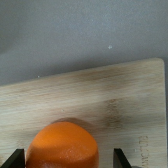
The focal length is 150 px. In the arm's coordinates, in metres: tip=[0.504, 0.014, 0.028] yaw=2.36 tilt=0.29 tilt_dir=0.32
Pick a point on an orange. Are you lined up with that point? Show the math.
Orange: pixel (63, 153)
Spot straight below the gripper: (69, 152)
Gap right in the picture ≈ 0.001 m
Gap up in the picture ≈ 0.021 m
Picture right, in the arm's axes = (cos(yaw), sin(yaw)) = (cos(2.36), sin(2.36)) = (-0.710, 0.704)
Picture up, in the arm's axes = (-sin(yaw), cos(yaw)) = (-0.704, -0.710)
Move = gap right × picture right + gap up × picture up = 0.001 × (-0.710, 0.704) + 0.021 × (-0.704, -0.710) = (-0.015, -0.014) m
New position = tip + move = (0.504, 0.014) + (-0.015, -0.014) = (0.489, 0.000) m
Distance to move = √((-0.015)² + (-0.014)²) = 0.021 m
Lined up (within 0.02 m)? 0.021 ≥ 0.02, so no
